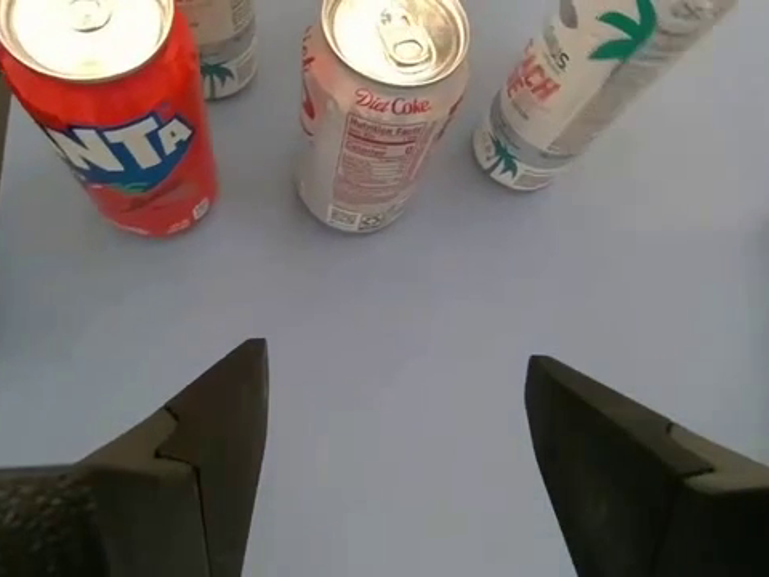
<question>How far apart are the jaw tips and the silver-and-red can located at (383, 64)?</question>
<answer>Around 4.8 in</answer>
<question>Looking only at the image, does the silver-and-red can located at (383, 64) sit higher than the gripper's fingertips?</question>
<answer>Yes</answer>
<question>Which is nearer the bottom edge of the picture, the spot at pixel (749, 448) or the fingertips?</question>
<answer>The spot at pixel (749, 448)</answer>
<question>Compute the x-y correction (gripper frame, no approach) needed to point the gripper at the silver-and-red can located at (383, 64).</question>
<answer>Left by 0.1 in, then up by 2.6 in</answer>
